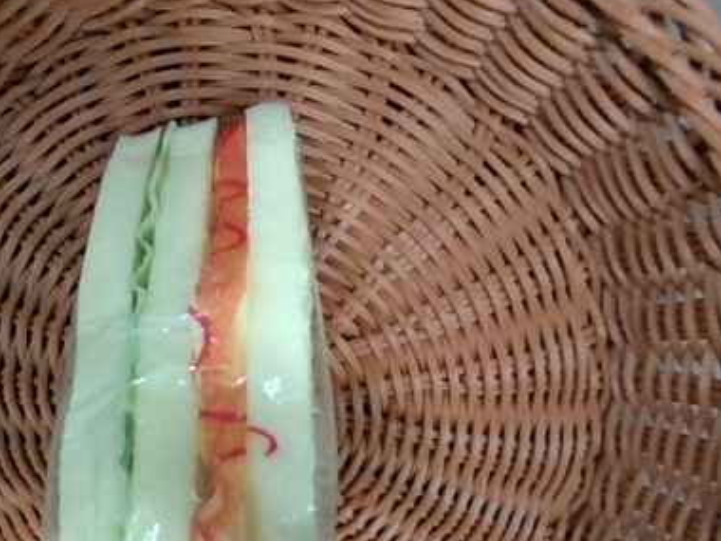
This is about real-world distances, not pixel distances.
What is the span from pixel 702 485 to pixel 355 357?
0.323ft

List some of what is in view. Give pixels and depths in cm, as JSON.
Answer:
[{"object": "sandwich", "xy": [190, 483], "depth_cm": 12.7}, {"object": "reddish-brown wicker basket", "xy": [570, 333], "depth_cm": 21.7}]

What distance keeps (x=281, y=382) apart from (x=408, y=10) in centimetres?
10.3

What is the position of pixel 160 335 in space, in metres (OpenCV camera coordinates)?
(-0.039, 0.013, 0.142)

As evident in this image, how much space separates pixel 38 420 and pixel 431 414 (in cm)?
11.7

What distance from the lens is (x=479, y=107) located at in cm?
20.4

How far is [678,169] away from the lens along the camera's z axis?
0.18 meters

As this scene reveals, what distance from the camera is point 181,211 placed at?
161mm

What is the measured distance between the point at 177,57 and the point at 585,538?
0.601 ft

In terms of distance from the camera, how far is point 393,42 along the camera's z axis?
20.0 cm

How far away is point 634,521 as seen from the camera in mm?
210

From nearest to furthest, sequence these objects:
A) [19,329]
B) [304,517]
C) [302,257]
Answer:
[304,517] → [302,257] → [19,329]

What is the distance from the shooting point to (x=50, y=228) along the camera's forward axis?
20.5 cm

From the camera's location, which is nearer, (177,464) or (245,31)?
(177,464)

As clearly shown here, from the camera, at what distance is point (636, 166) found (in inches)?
7.27

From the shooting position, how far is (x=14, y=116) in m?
0.20

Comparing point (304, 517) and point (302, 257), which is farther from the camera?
point (302, 257)

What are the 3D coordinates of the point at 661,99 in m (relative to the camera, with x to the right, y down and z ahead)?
(0.066, -0.037, 0.168)
